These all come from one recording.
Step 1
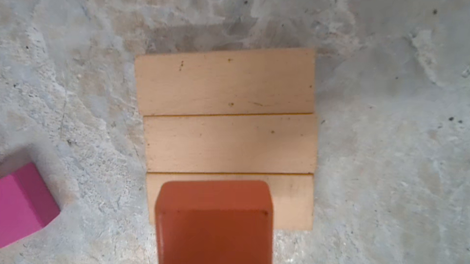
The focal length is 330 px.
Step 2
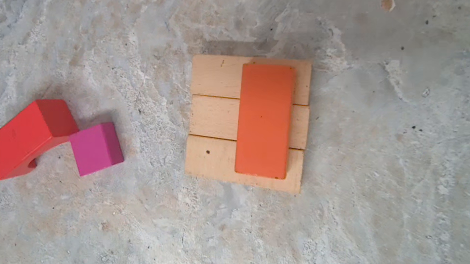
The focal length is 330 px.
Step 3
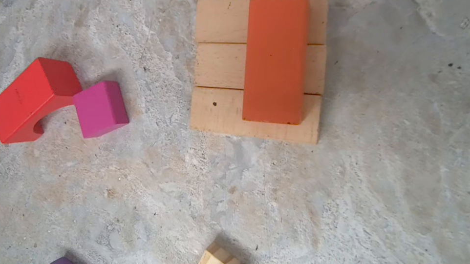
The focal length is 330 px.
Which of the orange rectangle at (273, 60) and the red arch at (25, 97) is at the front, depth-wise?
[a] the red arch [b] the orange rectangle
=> [b] the orange rectangle
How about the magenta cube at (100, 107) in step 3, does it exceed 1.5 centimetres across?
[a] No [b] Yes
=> [b] Yes
